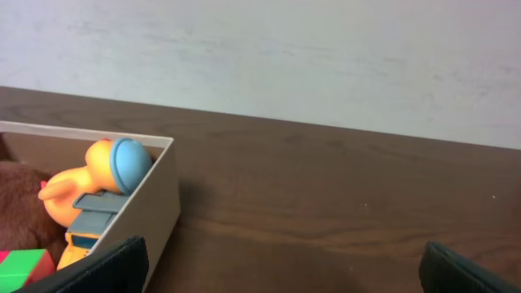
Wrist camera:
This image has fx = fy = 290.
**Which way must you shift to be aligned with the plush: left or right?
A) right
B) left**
B)

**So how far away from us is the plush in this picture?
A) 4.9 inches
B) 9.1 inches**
B)

